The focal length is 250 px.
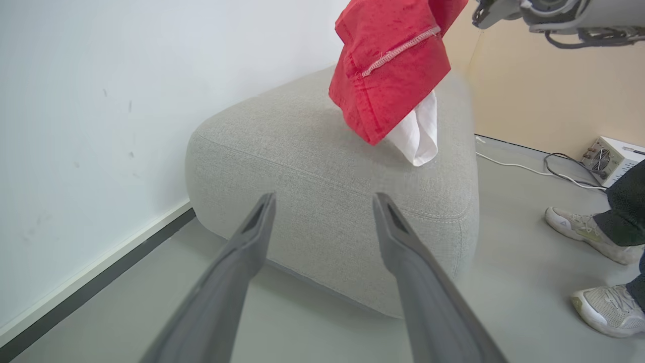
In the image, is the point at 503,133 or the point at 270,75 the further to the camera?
the point at 503,133

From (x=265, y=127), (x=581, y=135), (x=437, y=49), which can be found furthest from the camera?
(x=581, y=135)

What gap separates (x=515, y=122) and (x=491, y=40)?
1.353 feet

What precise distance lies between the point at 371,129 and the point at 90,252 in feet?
1.946

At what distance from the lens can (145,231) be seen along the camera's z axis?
0.561 meters

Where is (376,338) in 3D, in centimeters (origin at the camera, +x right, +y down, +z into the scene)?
(10.6, 29.4, 48.9)

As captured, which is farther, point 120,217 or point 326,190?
point 120,217

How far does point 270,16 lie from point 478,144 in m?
1.127

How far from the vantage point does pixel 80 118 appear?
0.390 meters

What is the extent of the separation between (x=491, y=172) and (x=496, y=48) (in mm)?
574

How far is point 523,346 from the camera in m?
0.494

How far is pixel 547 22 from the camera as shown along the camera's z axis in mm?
237

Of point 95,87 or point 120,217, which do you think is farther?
point 120,217

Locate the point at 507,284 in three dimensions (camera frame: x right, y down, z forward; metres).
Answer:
(0.469, 0.234, 0.611)

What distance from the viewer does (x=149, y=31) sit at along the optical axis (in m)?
0.440

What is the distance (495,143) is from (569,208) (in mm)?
503

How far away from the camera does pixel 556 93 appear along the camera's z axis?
106.2 centimetres

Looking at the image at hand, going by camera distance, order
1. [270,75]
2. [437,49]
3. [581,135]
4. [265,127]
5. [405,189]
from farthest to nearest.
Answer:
[581,135], [270,75], [265,127], [405,189], [437,49]

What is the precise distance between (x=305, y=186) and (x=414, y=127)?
185 mm

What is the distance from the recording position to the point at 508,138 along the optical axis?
48.98 inches

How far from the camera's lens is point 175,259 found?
1.904ft

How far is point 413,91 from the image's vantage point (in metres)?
0.288

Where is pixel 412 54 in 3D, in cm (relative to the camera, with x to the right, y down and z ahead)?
(10.0, -15.7, 27.4)
